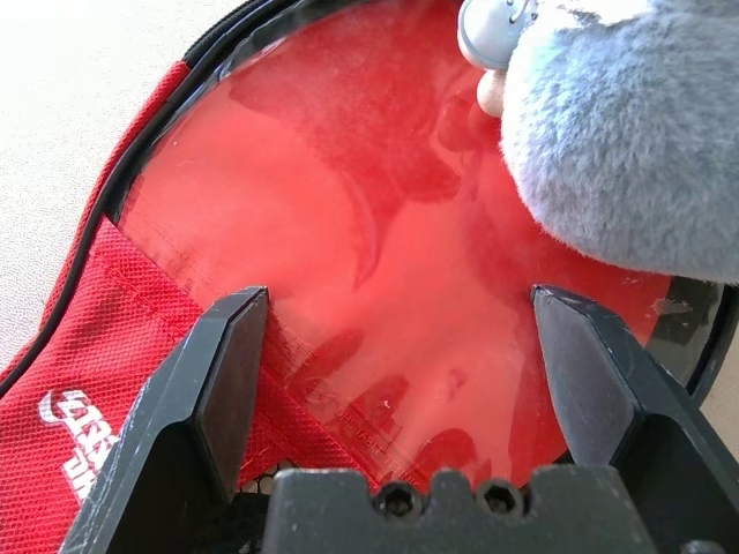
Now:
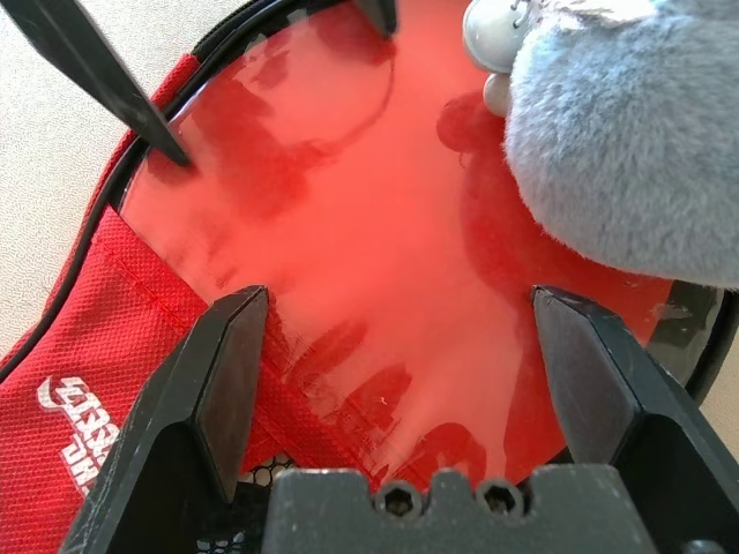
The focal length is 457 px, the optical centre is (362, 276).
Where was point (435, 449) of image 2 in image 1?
[439, 454]
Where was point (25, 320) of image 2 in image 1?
[27, 337]
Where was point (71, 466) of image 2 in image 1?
[72, 480]
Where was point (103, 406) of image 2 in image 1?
[104, 419]
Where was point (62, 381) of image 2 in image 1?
[64, 395]
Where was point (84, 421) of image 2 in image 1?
[86, 434]
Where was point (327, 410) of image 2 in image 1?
[330, 416]
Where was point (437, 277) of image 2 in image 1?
[433, 282]
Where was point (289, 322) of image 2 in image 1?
[289, 328]
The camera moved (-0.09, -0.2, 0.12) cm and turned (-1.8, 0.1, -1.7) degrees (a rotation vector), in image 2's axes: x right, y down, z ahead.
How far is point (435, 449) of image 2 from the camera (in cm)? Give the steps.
Match in image 1: (439, 454)
Lens distortion: small
Without the rotation = (439, 454) rotated by (1.8, -0.1, 1.7) degrees = (432, 440)
Shift in y = 440 - 449 = -9 px, too small to triangulate
Depth by eye ≈ 11.1 cm
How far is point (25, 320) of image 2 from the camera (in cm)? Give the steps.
Match in image 1: (27, 337)
Lens distortion: small
Without the rotation = (27, 337) rotated by (1.8, -0.1, 1.7) degrees = (25, 313)
Shift in y = 313 - 320 = -7 px, too small to triangulate
Depth by eye ≈ 14.0 cm
